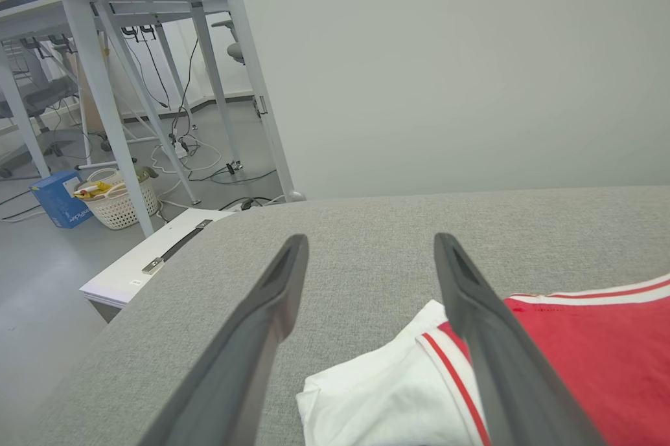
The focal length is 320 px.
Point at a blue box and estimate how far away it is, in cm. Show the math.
Pixel: (57, 198)
Endpoints: (51, 175), (76, 225)
Apparent size = sqrt((76 - 51)**2 + (225 - 175)**2) = 56 px
True size ~ 22.0 cm
Depth = focal length * true size / apparent size = 320 * 22.0 / 56 = 125.7 cm
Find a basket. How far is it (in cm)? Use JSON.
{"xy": [115, 200], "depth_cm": 114.5}
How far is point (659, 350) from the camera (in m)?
0.167
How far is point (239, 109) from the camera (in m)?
2.802
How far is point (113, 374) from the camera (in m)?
0.246
